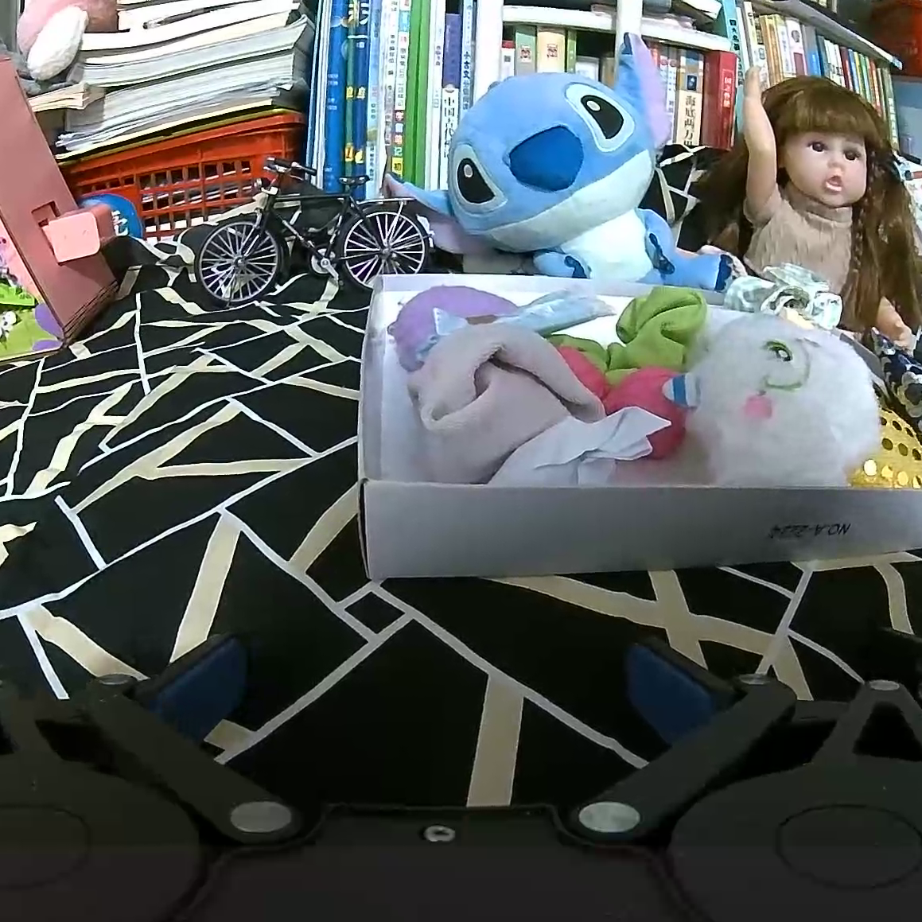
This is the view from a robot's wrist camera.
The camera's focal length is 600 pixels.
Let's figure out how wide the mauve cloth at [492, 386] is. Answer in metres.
0.04 metres
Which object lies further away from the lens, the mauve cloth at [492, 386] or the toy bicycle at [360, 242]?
the toy bicycle
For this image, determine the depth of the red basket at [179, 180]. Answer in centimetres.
41 centimetres
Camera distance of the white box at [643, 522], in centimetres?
17 centimetres
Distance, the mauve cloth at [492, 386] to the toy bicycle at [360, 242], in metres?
0.30 metres
